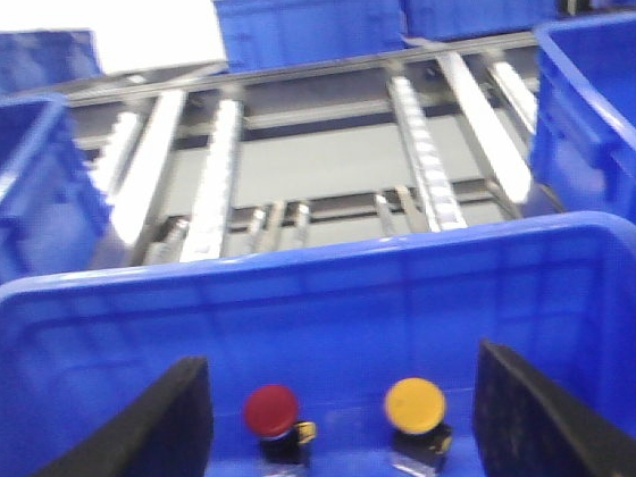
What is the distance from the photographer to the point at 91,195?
66.2 centimetres

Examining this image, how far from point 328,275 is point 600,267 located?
179mm

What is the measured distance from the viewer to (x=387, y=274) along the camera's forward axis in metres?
0.376

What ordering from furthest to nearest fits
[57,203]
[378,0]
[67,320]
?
[378,0] > [57,203] > [67,320]

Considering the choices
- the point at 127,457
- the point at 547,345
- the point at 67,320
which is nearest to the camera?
the point at 127,457

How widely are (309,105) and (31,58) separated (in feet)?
3.063

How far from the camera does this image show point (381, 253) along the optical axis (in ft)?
1.202

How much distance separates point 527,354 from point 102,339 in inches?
12.54

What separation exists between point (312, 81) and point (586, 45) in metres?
0.494

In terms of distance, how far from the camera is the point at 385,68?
998mm

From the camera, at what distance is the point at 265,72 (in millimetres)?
1034

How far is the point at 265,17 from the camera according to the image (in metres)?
1.331

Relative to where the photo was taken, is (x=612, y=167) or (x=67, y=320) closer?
(x=67, y=320)

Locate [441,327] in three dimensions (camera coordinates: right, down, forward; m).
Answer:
(0.091, 0.066, 0.410)

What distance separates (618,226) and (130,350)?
34.6 centimetres

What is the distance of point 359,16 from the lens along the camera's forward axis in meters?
1.331

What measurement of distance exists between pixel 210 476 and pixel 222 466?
0.43 inches

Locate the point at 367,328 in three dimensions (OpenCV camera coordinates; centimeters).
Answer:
(3.6, 6.6, 40.8)

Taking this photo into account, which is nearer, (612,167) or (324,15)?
(612,167)

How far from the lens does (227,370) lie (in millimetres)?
434

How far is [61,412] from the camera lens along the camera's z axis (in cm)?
43.2

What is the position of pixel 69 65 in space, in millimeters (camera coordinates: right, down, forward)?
(-756, -528, 1738)

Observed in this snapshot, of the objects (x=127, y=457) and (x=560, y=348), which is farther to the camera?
(x=560, y=348)
